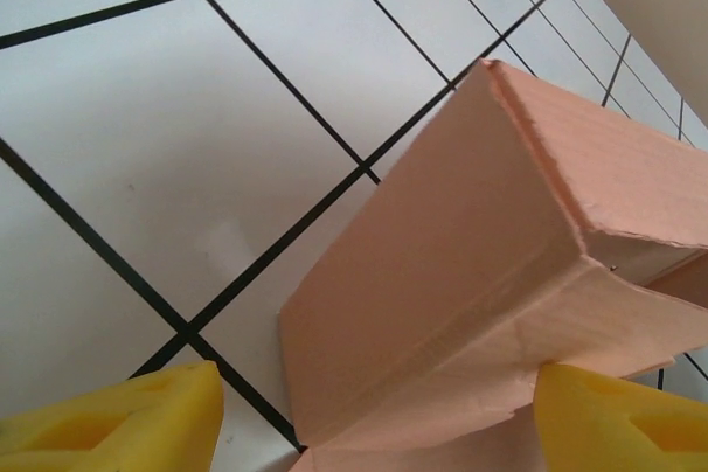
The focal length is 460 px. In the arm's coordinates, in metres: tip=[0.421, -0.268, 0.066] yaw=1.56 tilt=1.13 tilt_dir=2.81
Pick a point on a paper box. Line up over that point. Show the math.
Paper box: pixel (531, 237)
Going straight down, the gripper lands at: (378, 385)
Gap right in the picture ~ 0.000 m
Gap up in the picture ~ 0.014 m
Picture right, in the arm's axes = (cos(yaw), sin(yaw)) = (cos(1.56), sin(1.56)) = (0.011, 1.000)
Picture up, in the arm's axes = (-sin(yaw), cos(yaw)) = (-1.000, 0.011)
Move = gap right * picture right + gap up * picture up = 0.000 * (0.011, 1.000) + 0.014 * (-1.000, 0.011) = (-0.014, 0.000) m
Goal = tip + move = (0.421, -0.268) + (-0.014, 0.000) = (0.407, -0.268) m
Length of the move = sqrt((-0.014)**2 + 0.000**2) = 0.014 m
Lined up before moving (within 0.02 m)? 0.014 < 0.02, so yes
